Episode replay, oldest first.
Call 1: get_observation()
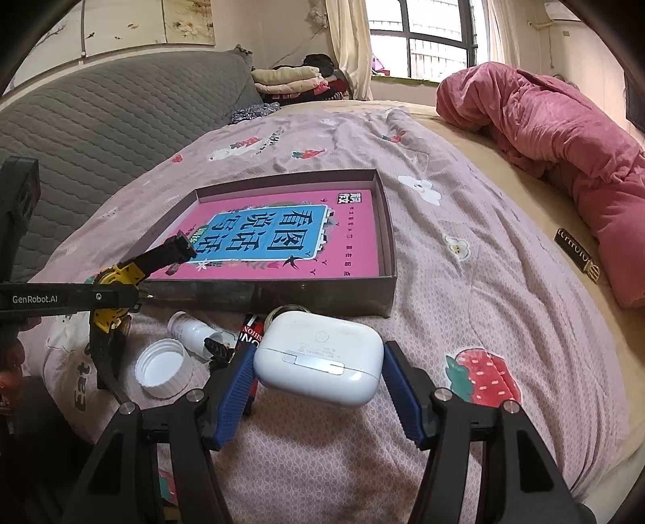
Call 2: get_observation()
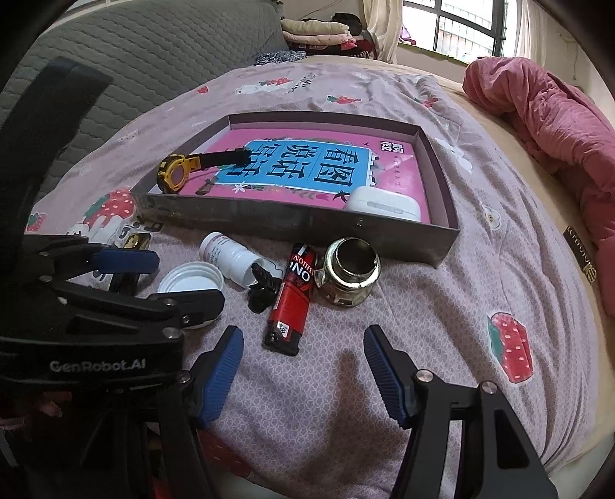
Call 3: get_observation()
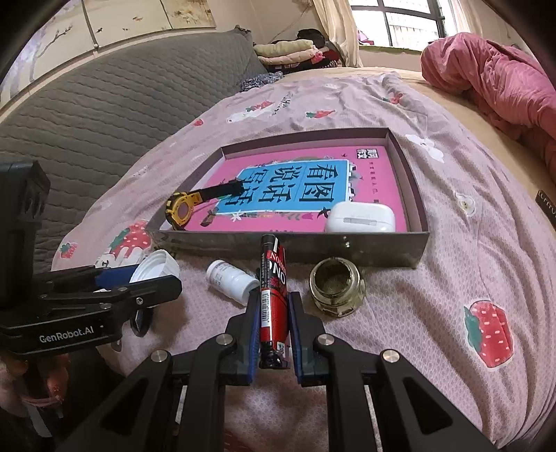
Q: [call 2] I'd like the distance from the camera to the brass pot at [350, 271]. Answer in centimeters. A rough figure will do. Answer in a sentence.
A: That's 14 centimetres.
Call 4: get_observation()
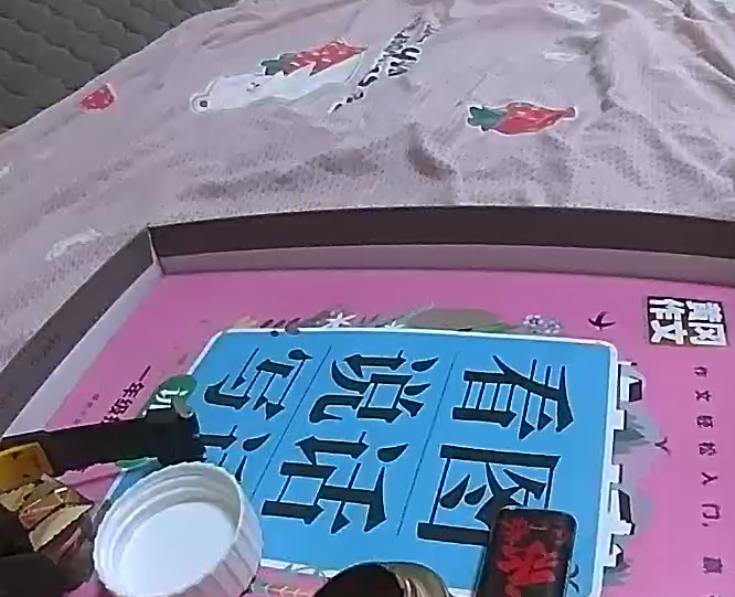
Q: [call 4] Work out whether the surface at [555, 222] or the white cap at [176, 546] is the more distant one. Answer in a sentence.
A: The surface at [555, 222], it's more distant.
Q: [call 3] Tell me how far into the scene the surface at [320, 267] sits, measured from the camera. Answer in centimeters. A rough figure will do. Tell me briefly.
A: 14 centimetres or so.
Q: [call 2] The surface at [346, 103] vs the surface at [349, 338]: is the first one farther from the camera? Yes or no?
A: Yes
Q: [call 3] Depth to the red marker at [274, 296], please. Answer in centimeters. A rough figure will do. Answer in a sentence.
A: The depth is 11 centimetres.
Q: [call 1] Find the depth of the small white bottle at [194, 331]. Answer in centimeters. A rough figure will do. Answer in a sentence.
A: The depth is 17 centimetres.
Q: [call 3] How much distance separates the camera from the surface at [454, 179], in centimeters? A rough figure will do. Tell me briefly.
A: About 19 centimetres.
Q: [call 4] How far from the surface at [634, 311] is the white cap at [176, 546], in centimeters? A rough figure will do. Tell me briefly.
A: approx 19 centimetres
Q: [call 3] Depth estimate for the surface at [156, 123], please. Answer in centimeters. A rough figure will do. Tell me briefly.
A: Somewhere near 68 centimetres.
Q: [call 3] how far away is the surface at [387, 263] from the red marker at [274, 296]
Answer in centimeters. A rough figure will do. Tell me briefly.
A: Somewhere around 10 centimetres.
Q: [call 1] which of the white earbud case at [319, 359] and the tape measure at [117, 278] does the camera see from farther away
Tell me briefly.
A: The tape measure, by depth.
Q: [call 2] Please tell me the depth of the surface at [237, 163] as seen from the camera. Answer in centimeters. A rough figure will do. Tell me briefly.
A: 24 centimetres.
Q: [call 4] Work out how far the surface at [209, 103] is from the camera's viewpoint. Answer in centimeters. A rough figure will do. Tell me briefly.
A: Depth: 59 centimetres.
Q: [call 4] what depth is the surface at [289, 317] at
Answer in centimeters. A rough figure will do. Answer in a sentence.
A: The camera is 29 centimetres from the surface at [289, 317].
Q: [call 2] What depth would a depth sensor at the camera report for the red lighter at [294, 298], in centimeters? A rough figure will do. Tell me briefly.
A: Around 15 centimetres.
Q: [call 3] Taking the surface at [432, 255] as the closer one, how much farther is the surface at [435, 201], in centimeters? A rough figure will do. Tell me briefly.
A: by 3 centimetres
